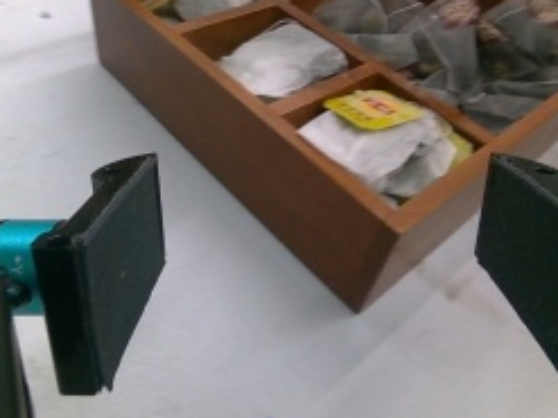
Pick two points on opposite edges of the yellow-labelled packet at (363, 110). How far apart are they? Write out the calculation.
Physical span ≈ 3.7 cm
Edges: (330, 110), (421, 110)
Apparent span = 421 − 330 = 91 px
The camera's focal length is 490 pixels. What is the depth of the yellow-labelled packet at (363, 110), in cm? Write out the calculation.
Distance from the camera = focal length × physical span ÷ apparent span = 490 × 3.7 ÷ 91 = 19.9 cm
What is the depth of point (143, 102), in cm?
24.8
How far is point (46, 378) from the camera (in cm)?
15.4
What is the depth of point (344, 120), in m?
0.181
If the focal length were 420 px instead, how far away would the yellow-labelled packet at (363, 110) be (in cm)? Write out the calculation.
Distance from the camera = focal length × physical span ÷ apparent span = 420 × 3.7 ÷ 91 = 17.1 cm
